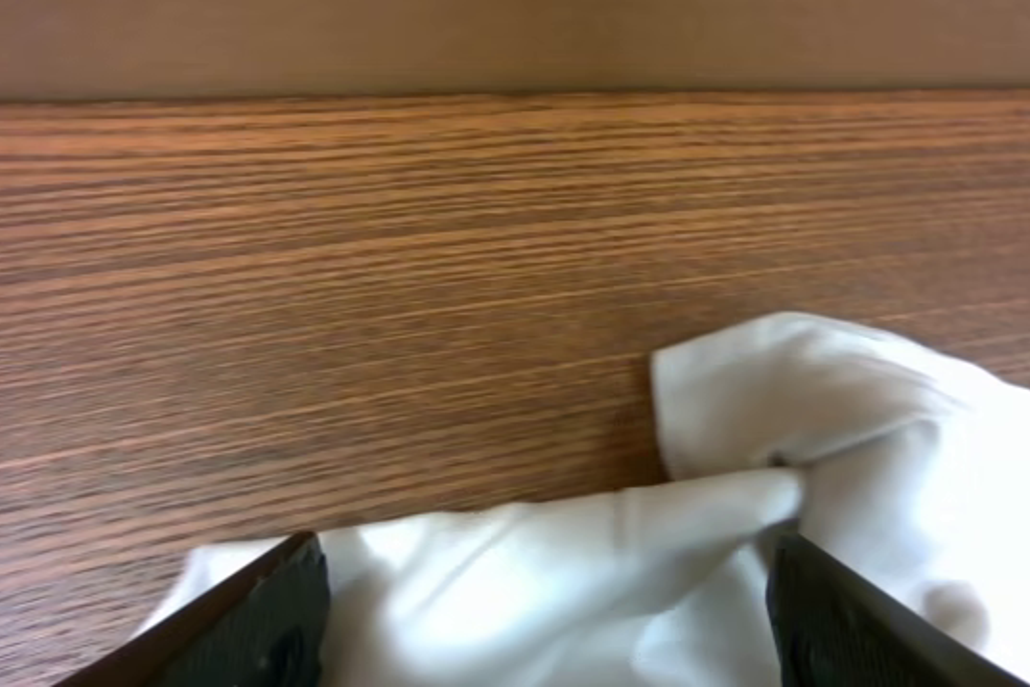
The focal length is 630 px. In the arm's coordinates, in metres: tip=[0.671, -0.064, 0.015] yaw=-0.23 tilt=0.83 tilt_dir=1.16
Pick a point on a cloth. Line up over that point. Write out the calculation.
Cloth: at (890, 463)
Going straight down, the gripper lands at: (535, 564)
Error right in the picture ≈ 0.059 m
Error up in the picture ≈ 0.017 m
Picture right, in the arm's axes = (cos(yaw), sin(yaw)) = (cos(-0.23), sin(-0.23)) = (0.974, -0.228)
Picture up, in the arm's axes = (-sin(yaw), cos(yaw)) = (0.228, 0.974)
Move = error right * picture right + error up * picture up = 0.059 * (0.974, -0.228) + 0.017 * (0.228, 0.974) = (0.061, 0.003) m
New position = tip + move = (0.671, -0.064) + (0.061, 0.003) = (0.732, -0.061) m
Distance to move = sqrt(0.061^2 + 0.003^2) = 0.061 m
Already lined up (within 0.02 m)? 0.061 >= 0.02, so no
